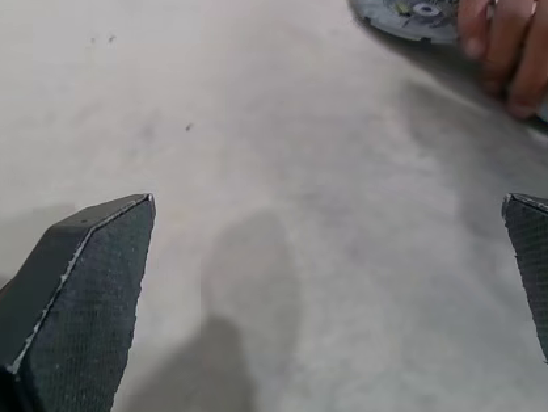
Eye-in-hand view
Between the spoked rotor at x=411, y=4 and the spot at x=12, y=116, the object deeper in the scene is the spoked rotor at x=411, y=4.
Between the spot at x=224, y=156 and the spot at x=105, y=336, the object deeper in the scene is the spot at x=224, y=156.
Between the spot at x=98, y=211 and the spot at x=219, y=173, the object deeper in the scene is the spot at x=219, y=173.
